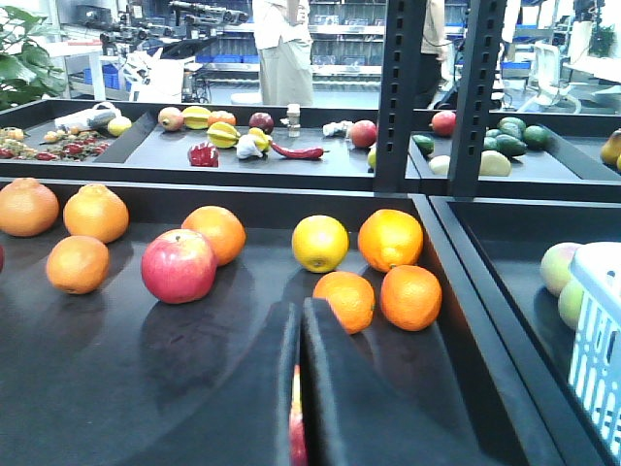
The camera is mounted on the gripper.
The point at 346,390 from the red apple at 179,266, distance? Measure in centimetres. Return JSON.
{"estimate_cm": 53.2}

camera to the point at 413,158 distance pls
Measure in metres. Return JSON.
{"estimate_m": 1.033}

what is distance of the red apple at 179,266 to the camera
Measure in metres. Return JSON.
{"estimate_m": 0.587}

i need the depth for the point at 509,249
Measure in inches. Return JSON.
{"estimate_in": 31.7}

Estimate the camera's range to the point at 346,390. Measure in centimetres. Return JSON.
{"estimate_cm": 7.8}

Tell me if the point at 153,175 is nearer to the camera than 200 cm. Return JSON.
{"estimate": true}

